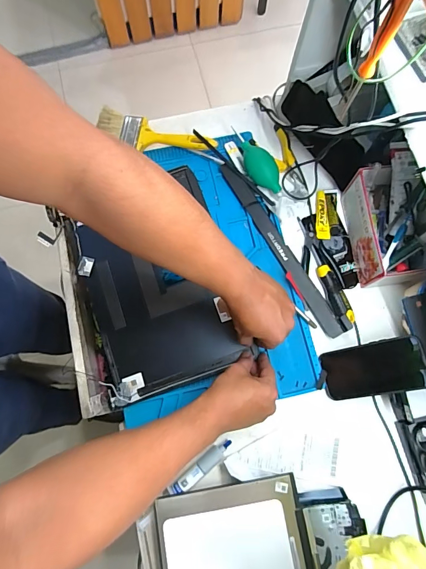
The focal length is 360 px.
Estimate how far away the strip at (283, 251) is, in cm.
60.5
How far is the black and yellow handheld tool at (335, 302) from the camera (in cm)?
58.0
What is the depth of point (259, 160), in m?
0.605
